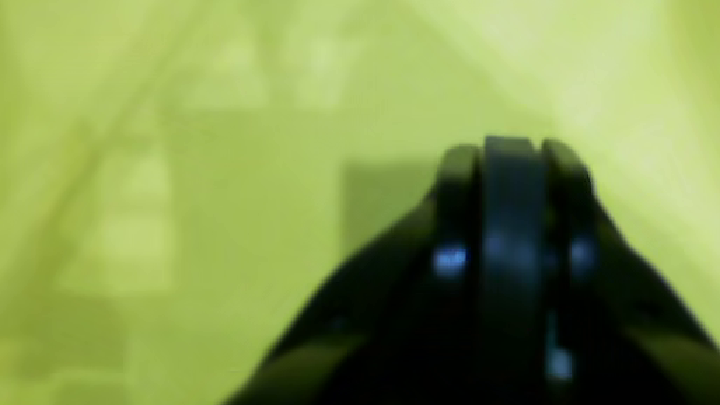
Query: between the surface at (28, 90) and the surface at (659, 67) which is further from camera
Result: The surface at (28, 90).
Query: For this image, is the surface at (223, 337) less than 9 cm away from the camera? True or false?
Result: False.
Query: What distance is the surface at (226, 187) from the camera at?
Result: 15.7 cm.
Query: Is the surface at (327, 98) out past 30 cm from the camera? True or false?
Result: False.
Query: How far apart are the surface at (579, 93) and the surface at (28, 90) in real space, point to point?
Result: 10.9 cm.
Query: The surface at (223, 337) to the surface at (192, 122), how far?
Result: 4.3 cm.
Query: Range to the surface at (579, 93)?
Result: 14.3 cm.
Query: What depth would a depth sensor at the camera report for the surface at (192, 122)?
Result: 16.1 cm.
